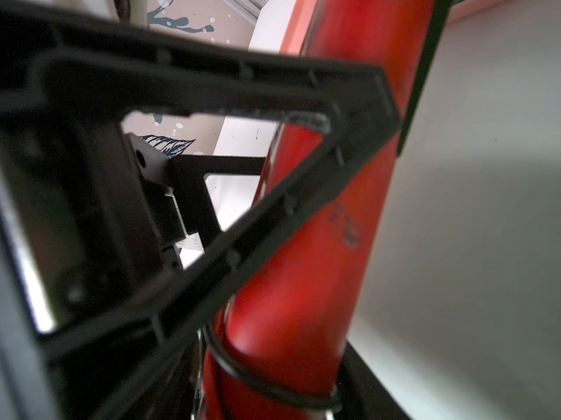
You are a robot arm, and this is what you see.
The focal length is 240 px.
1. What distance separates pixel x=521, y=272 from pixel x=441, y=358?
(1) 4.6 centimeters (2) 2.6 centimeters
1
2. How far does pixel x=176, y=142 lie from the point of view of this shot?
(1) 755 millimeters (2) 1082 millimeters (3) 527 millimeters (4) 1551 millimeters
3
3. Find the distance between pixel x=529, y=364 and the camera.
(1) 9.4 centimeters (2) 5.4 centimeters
1
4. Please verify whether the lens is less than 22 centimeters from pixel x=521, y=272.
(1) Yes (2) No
1
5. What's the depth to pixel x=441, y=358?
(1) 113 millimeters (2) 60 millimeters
1
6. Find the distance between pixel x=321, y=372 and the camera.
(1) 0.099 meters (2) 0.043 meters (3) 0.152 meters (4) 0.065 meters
4
